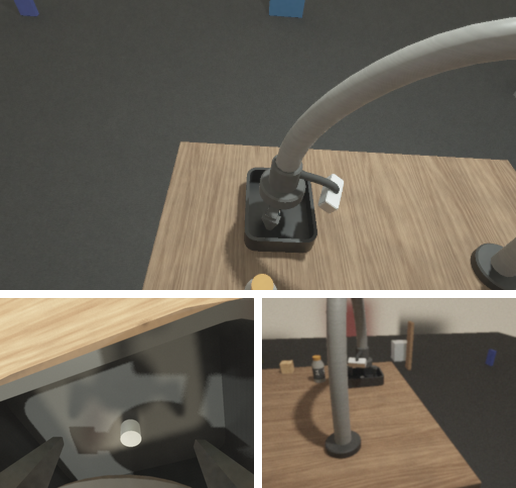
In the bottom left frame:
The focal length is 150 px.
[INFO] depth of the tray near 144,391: 10.7 centimeters
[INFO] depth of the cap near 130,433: 10.6 centimeters
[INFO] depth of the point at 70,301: 8.4 centimeters
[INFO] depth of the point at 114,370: 9.9 centimeters
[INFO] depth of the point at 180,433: 12.5 centimeters
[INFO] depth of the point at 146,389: 10.6 centimeters
